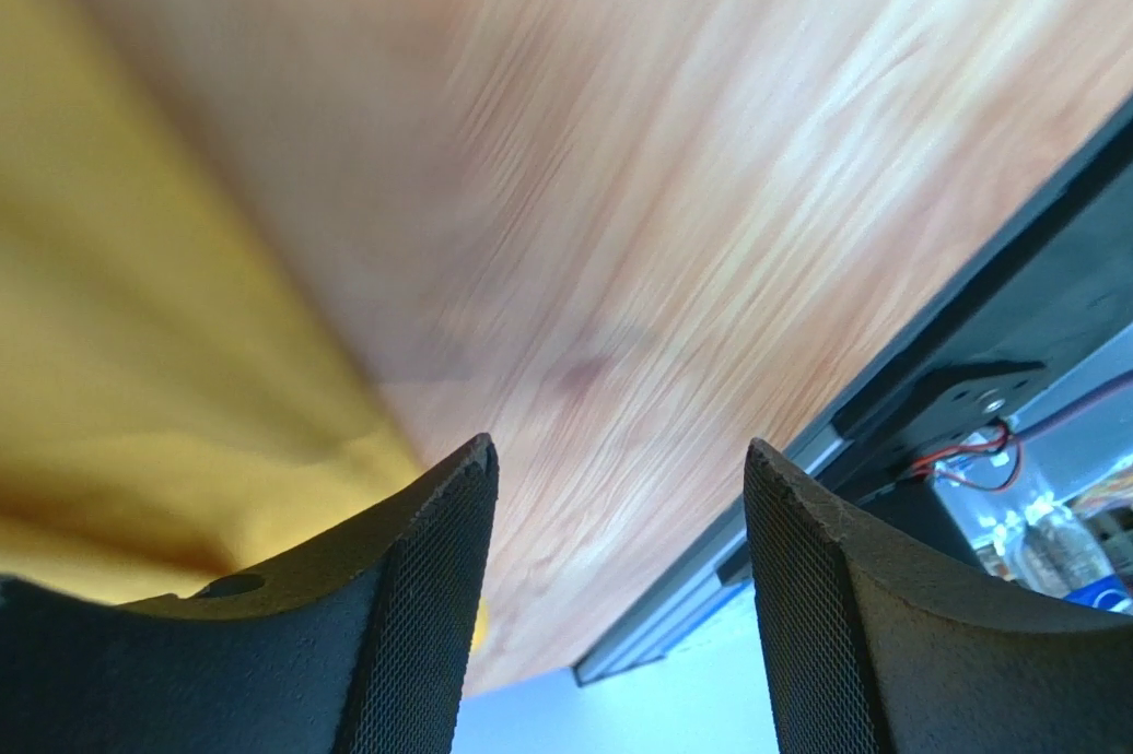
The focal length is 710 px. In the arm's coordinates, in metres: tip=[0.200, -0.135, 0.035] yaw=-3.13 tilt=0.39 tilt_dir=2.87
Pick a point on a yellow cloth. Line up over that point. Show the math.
Yellow cloth: pixel (153, 429)
Where the gripper would land: (569, 341)
Gap right in the picture ≈ -0.085 m
Gap up in the picture ≈ 0.014 m (measured in the arm's xy plane; from this camera angle, the point appears below the landing spot)
Picture right, in the arm's axes = (cos(yaw), sin(yaw)) = (cos(-3.13), sin(-3.13)) = (-1.000, -0.012)
Picture up, in the arm's axes = (-sin(yaw), cos(yaw)) = (0.012, -1.000)
Move = gap right × picture right + gap up × picture up = -0.085 × (-1.000, -0.012) + 0.014 × (0.012, -1.000) = (0.085, -0.013) m
New position = tip + move = (0.200, -0.135) + (0.085, -0.013) = (0.285, -0.148) m
Distance to move = √(0.085² + (-0.013)²) = 0.086 m
Lined up before moving (within 0.02 m)? 0.086 ≥ 0.02, so no
